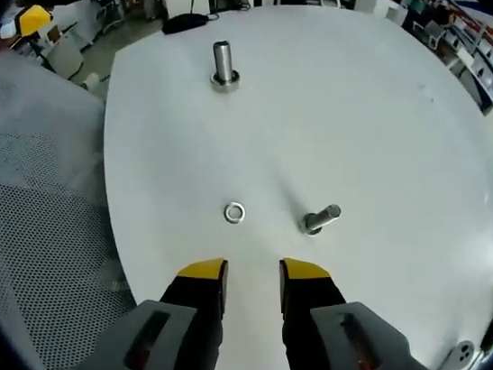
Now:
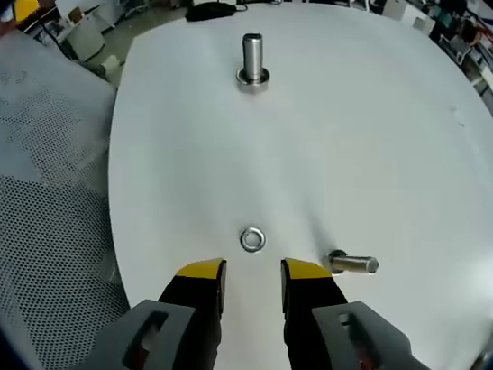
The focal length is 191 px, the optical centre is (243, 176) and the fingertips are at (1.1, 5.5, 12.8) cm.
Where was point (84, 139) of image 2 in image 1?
[77, 150]
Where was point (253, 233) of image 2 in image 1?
[234, 207]
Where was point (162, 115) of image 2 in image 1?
[149, 121]
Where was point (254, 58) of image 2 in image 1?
[224, 62]
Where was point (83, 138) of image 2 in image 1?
[76, 150]
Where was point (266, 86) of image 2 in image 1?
[237, 85]
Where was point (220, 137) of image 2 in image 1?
[200, 133]
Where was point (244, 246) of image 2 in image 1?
[228, 219]
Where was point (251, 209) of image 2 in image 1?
[231, 189]
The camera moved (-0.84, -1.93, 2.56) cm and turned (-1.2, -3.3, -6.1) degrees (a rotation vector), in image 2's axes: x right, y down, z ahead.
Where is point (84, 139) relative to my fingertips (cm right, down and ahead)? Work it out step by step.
Same point in image 1: (77, 150)
Lens distortion: too large to triangulate
Depth ~ 18.9 cm
Right of the camera ~ -21.8 cm
Down from the camera ~ -5.1 cm
Offset = (right, down, depth) - fingertips = (-21.8, -5.1, 18.9) - (1.1, 5.5, 12.8) = (-22.9, -10.6, 6.1) cm
Would closing now pinch that exact spot? no
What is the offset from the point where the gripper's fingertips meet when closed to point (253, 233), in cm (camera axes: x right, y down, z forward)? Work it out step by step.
Same point in image 1: (234, 207)
Lens distortion: small
With the camera's turn undone = (234, 207) rotated by (1.2, 3.3, 6.1) degrees = (242, 202)
Shift in y = 202 - 233 = -31 px
Pixels from centre = 202 - 176 = 26 px
Depth = (focal length * move down - pixels from centre * move ahead) / shift = (191 * (-1.93) - 26 * 2.56) / (-31) = (-368.63 - 66.56) / (-31) = -435.19 / (-31) = 14.0 cm
Right of the camera = (x - centre x) * depth / focal length = (253 - 243) * 14.0 / 191 = 0.7 cm
Down from the camera = (y - centre y) * depth / focal length = (233 - 176) * 14.0 / 191 = 4.2 cm
Offset = (right, down, depth) - fingertips = (0.7, 4.2, 14.0) - (1.1, 5.5, 12.8) = (-0.4, -1.3, 1.2) cm
Would closing now pinch that exact spot? maybe
